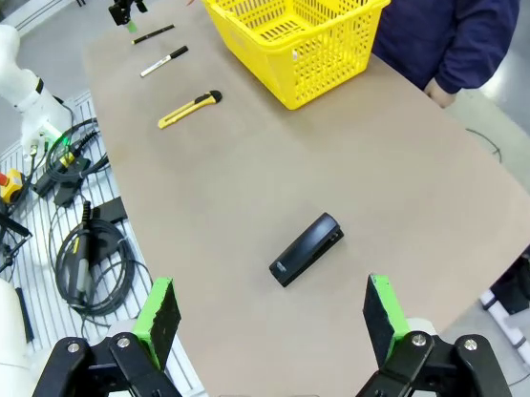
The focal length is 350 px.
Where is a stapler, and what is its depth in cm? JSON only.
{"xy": [307, 248], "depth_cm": 45.8}
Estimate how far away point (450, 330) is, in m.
1.13
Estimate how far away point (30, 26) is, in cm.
328.6
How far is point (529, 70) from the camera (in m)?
1.73
